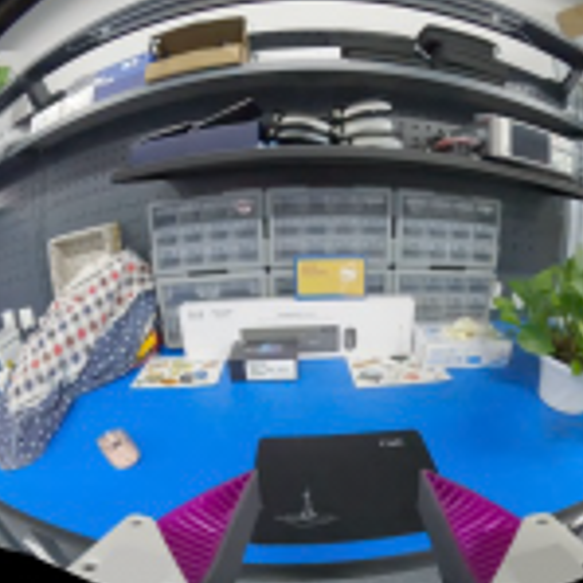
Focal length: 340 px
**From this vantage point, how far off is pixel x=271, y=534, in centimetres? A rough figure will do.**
Approx. 33 centimetres.

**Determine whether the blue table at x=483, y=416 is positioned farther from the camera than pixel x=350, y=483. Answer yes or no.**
Yes.

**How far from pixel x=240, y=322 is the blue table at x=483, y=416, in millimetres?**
Approx. 543 millimetres.

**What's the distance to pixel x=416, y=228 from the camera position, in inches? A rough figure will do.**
Approx. 30 inches.

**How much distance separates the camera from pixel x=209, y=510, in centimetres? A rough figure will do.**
Approx. 11 centimetres.

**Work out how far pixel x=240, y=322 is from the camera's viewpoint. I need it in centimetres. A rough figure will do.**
Approx. 77 centimetres.

